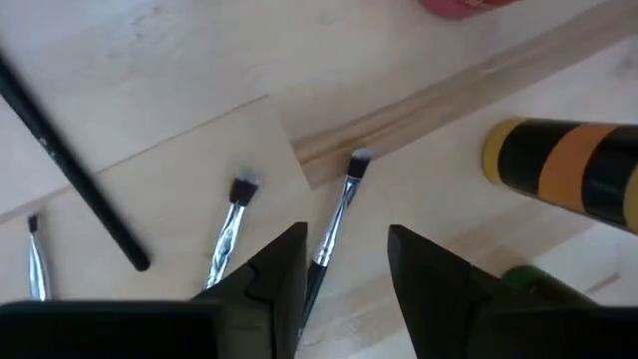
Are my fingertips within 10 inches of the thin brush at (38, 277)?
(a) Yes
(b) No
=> a
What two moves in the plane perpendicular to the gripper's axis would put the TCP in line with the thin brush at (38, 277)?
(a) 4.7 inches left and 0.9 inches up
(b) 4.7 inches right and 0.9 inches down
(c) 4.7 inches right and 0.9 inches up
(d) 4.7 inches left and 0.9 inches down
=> d
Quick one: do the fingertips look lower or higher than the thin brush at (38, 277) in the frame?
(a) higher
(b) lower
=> a
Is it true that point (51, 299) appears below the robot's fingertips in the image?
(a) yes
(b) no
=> a
